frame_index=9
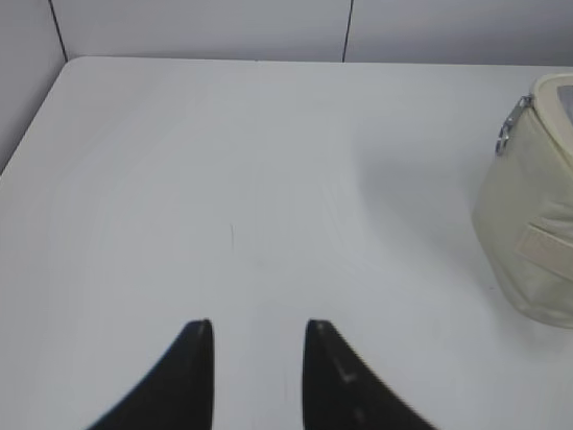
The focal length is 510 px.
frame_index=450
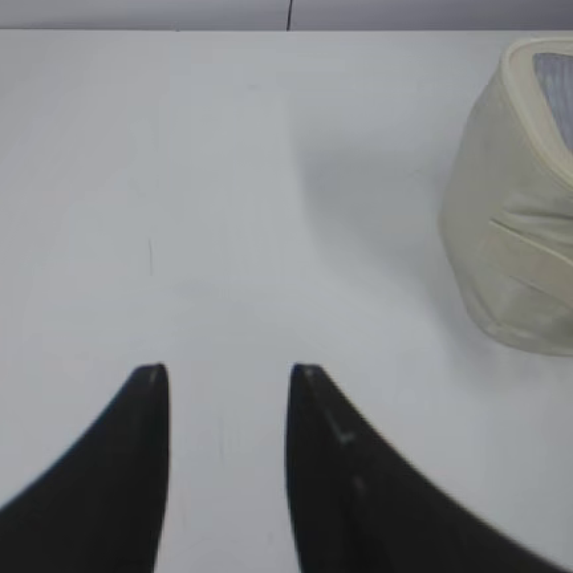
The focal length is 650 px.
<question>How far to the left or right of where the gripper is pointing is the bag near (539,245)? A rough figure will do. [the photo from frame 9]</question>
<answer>right 0.20 m</answer>
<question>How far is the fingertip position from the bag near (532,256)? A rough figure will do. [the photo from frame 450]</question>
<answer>about 0.30 m</answer>
